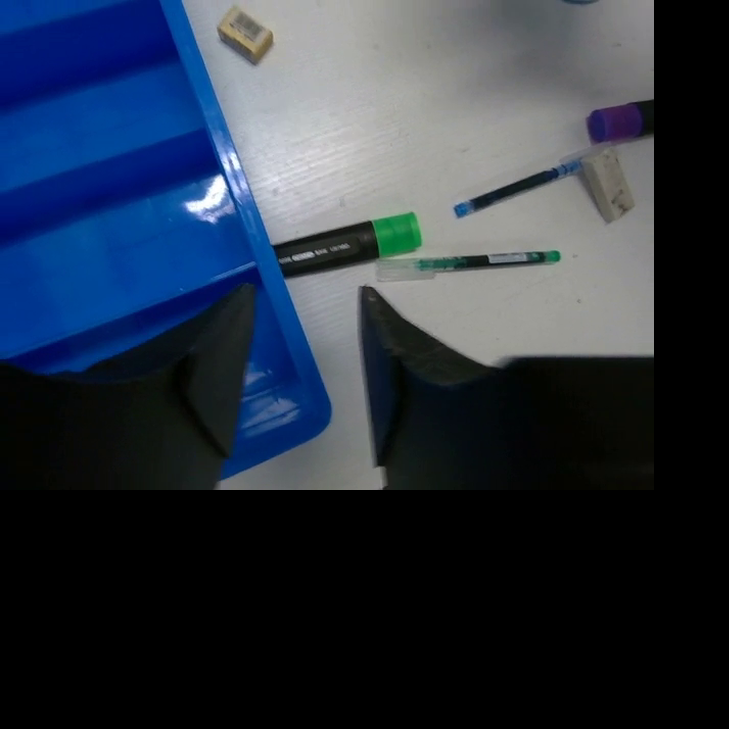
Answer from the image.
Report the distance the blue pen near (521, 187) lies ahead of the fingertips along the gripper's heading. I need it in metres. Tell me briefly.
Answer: It's 0.146 metres.
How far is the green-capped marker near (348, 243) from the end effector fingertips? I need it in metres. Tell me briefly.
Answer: It measures 0.130 metres.
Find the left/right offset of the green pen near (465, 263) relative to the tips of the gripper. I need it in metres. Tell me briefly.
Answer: My estimate is 0.111 metres to the right.
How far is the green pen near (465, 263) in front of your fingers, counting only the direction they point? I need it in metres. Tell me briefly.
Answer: 0.096 metres forward.
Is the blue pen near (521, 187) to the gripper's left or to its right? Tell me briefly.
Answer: I'm going with right.
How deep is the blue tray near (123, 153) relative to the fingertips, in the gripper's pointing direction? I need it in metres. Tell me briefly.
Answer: 0.100 metres in the pointing direction.
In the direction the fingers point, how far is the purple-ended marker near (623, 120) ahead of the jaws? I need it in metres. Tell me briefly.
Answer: Approximately 0.187 metres.
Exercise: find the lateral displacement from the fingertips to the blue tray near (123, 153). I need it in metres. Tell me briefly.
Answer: It's 0.105 metres to the left.
